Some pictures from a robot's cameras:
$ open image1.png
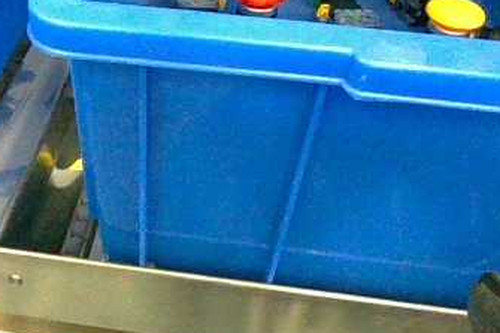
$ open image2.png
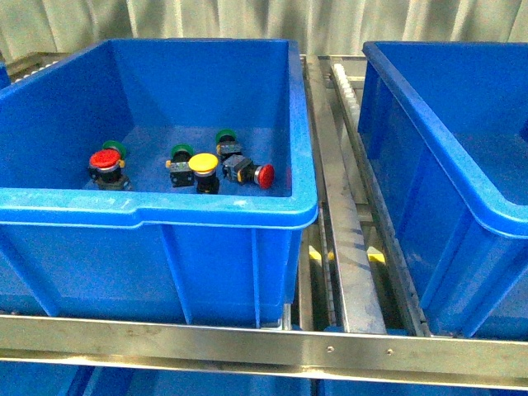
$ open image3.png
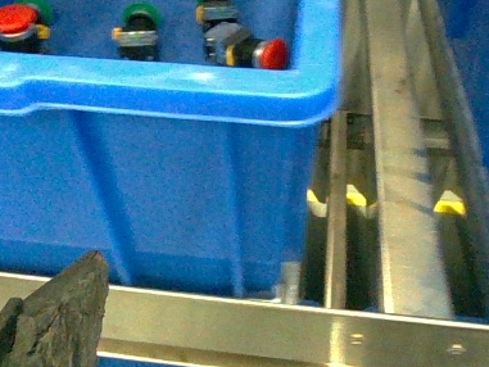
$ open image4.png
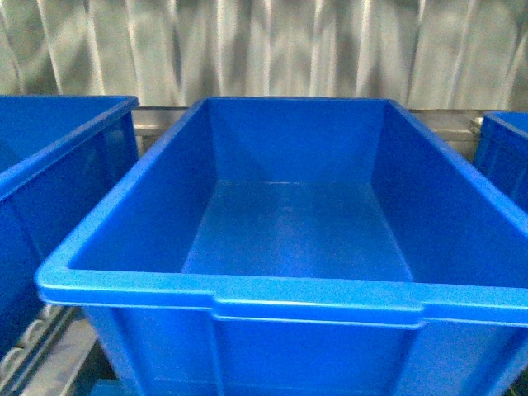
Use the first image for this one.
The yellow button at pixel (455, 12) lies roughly 42 cm from the fingertips.
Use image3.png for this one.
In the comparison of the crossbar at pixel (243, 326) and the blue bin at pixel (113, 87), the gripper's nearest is the blue bin.
